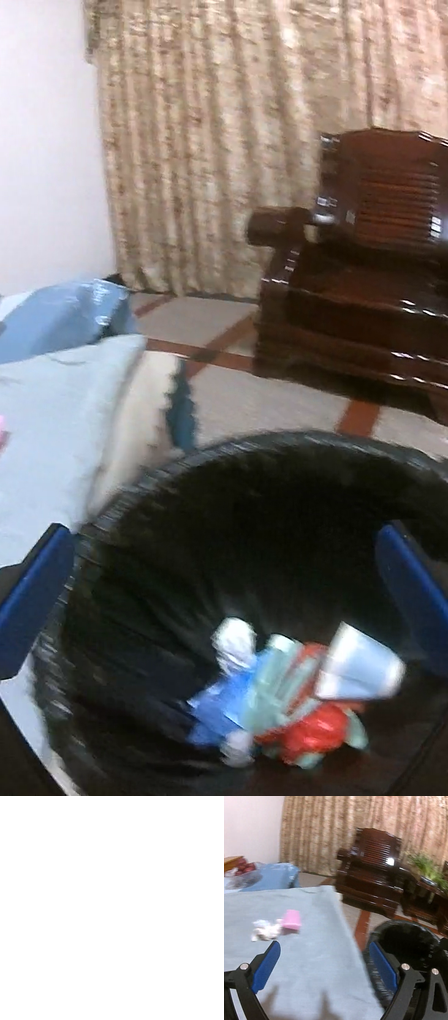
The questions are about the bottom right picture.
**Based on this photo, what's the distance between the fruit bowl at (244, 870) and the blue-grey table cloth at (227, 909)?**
28.7 cm

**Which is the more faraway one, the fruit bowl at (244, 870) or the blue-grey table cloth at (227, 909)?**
The fruit bowl

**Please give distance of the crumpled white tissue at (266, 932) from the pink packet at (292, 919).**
8.0 cm

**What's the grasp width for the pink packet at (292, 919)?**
5.0 cm

